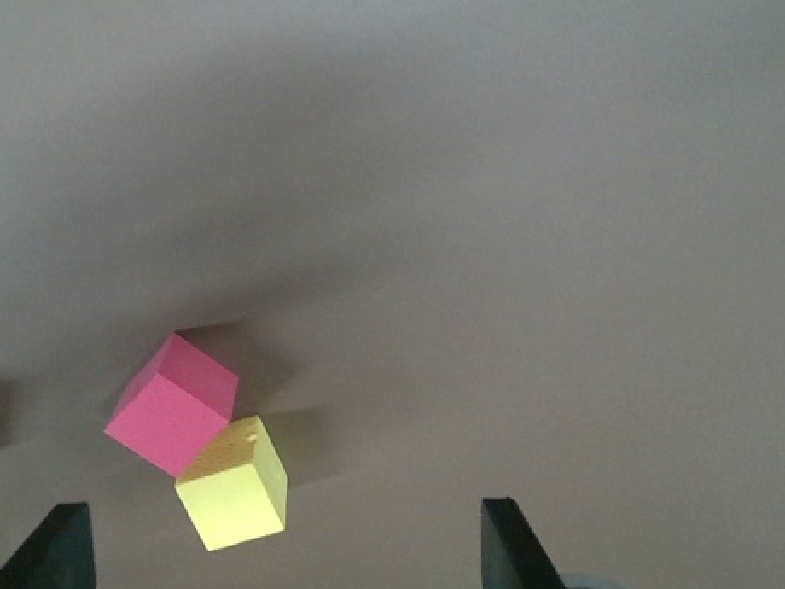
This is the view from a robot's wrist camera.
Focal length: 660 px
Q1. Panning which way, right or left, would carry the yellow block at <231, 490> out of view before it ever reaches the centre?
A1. Right

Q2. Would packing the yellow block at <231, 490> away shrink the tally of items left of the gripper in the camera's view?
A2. Yes

